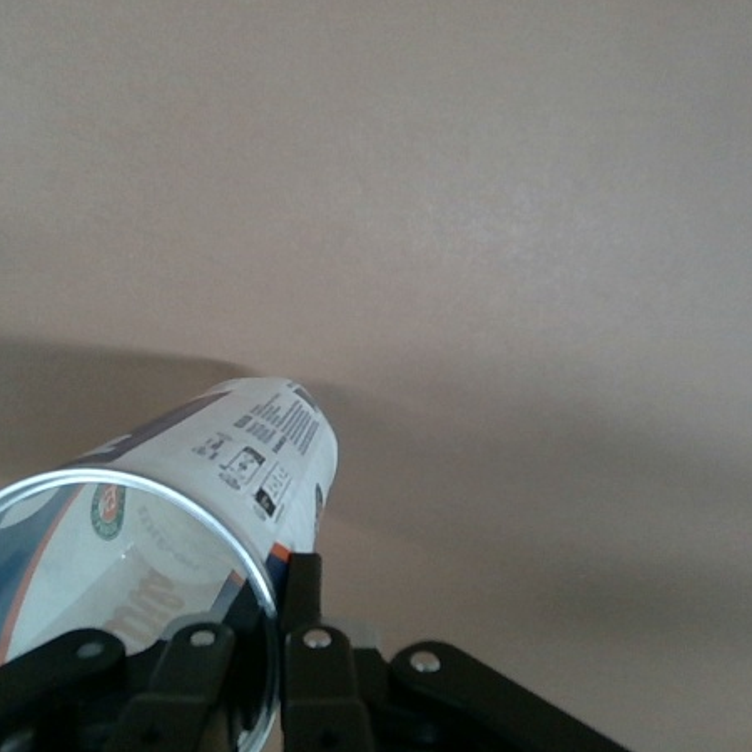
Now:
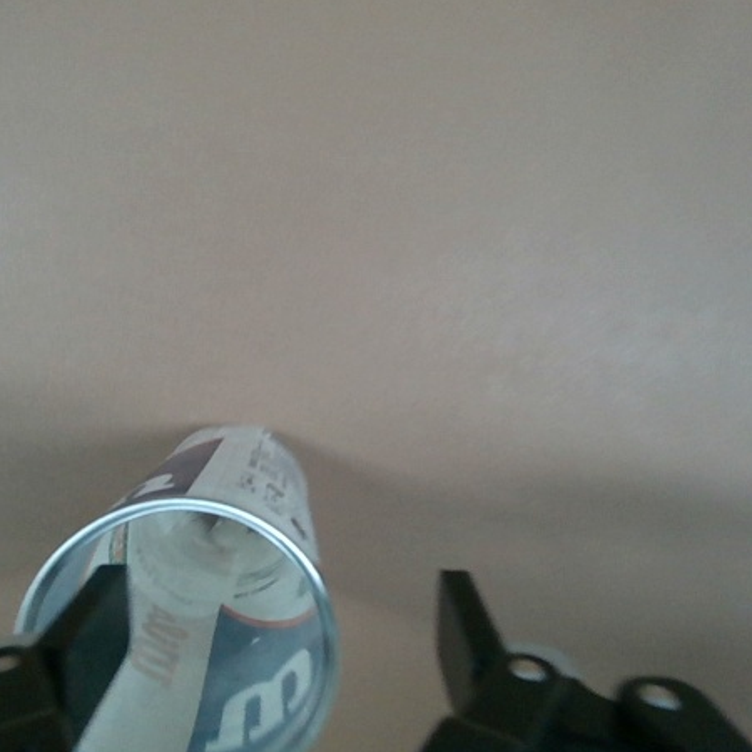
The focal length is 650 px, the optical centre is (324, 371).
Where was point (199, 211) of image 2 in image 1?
[206, 149]
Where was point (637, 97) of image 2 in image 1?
[654, 71]
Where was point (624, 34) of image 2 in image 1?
[653, 1]
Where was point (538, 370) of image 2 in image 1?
[522, 336]
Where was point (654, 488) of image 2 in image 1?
[607, 449]
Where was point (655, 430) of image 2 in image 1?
[617, 397]
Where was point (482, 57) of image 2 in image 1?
[511, 10]
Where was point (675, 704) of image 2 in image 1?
on the gripper
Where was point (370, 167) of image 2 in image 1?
[385, 119]
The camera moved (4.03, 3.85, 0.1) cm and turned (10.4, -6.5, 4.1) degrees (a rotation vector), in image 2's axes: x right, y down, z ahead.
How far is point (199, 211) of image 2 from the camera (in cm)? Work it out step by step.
Match in image 1: (206, 149)
Lens distortion: small
With the camera's turn undone = (206, 149) rotated by (-10.4, 6.5, -4.1) degrees = (274, 282)
Disparity in x = 274 - 199 = 75 px
Pixels from centre = 274 - 324 = -50 px
Depth = (focal length × move right - pixels from centre × move ahead) / disparity = (650 × 4.03 - (-50) × 0.1) / 75 = (2619.5 - (-5)) / 75 = 2624.5 / 75 = 35.0 cm
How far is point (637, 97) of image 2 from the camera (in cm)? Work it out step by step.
Match in image 1: (654, 71)
Lens distortion: small
With the camera's turn undone = (654, 71) rotated by (-10.4, 6.5, -4.1) degrees = (707, 166)
Disparity in x = 707 - 637 = 70 px
Pixels from centre = 707 - 324 = 383 px
Depth = (focal length × move right - pixels from centre × move ahead) / disparity = (650 × 4.03 - 383 × 0.1) / 70 = (2619.5 - 38.3) / 70 = 2581.2 / 70 = 36.9 cm
